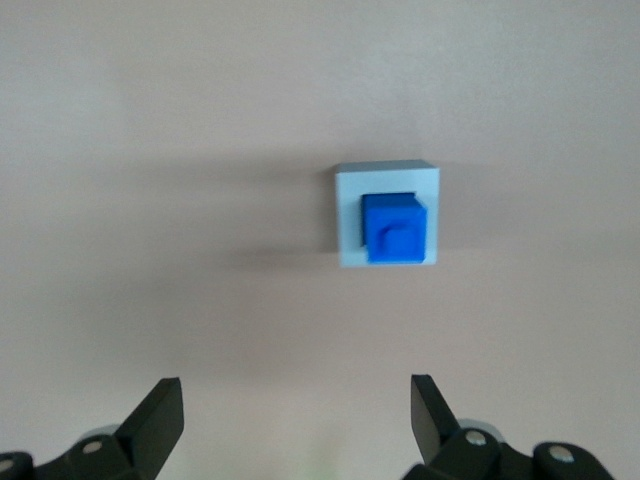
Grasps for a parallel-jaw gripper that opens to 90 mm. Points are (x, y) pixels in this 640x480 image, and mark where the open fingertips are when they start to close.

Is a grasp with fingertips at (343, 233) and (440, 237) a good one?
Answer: Yes

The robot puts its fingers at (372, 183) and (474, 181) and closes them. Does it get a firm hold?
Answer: No

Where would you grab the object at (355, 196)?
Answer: [[398, 275], [441, 189]]

